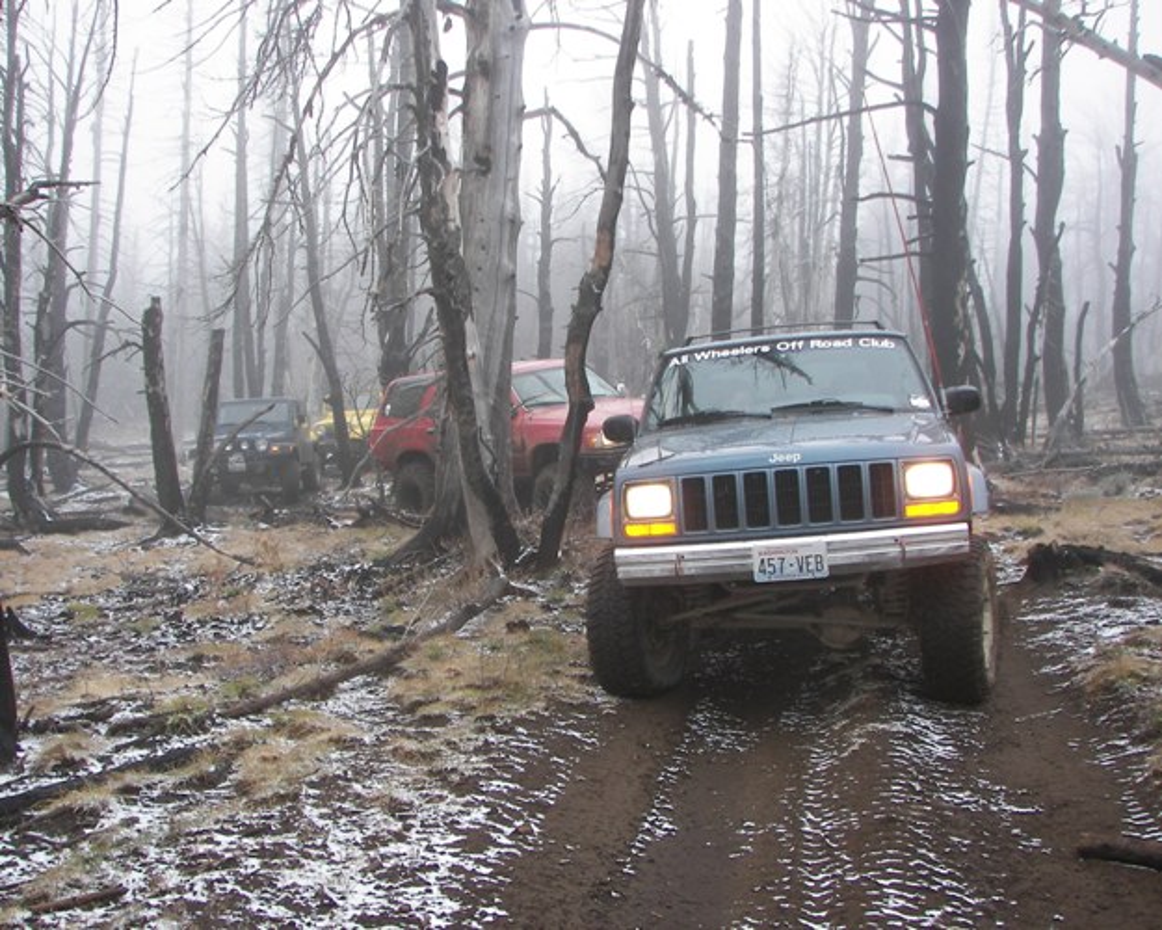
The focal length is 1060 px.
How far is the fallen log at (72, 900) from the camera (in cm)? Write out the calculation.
Edge pixels: (30, 913), (126, 891)
Physical size ≈ 31.8 cm
Size in the image = sqrt((126 - 30)^2 + (913 - 891)^2) = 98 px
Distance = focal length * physical size / size in the image = 1060 * 31.8 / 98 = 344.0 cm
